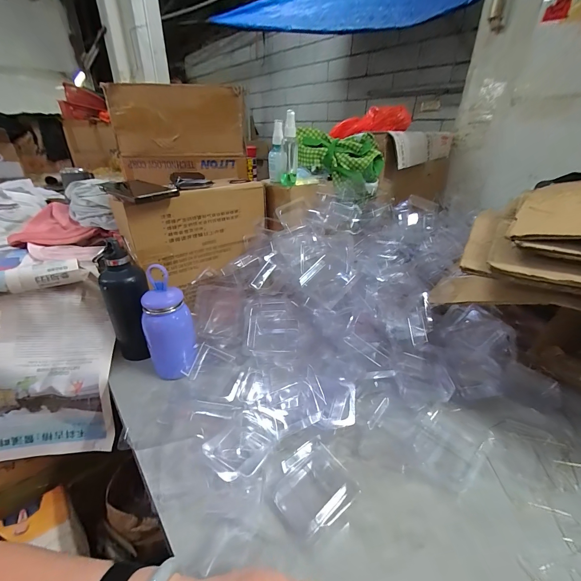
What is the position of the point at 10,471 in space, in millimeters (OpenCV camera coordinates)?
(-552, 357, 574)

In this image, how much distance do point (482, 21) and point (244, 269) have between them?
2.937 ft

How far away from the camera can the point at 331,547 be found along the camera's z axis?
0.299 m

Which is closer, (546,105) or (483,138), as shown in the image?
(546,105)

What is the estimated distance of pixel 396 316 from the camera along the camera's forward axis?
482mm

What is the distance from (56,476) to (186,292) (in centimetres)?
50.2

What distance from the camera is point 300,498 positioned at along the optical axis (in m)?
0.337

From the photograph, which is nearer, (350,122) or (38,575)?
(38,575)

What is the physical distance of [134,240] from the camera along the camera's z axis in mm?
529

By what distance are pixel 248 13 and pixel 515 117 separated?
2195 millimetres

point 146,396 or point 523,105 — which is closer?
point 146,396

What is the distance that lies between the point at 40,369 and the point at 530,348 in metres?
0.878

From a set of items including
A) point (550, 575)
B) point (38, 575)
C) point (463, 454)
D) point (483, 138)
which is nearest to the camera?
point (38, 575)

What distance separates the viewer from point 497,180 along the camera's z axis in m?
0.861

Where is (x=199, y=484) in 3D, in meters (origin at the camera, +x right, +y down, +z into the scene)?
(-0.109, 0.232, 0.348)

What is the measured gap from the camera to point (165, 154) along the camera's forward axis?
2.515 feet

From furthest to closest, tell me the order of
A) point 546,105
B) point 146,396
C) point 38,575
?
point 546,105 → point 146,396 → point 38,575

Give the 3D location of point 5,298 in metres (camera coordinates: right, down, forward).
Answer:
(-0.458, 0.012, 0.467)

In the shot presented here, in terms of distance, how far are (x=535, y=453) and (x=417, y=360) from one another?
0.588 ft

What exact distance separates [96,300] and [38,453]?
11.08 inches

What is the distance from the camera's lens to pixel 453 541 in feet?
0.996

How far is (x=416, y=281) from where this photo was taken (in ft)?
1.718

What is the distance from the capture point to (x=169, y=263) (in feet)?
1.902
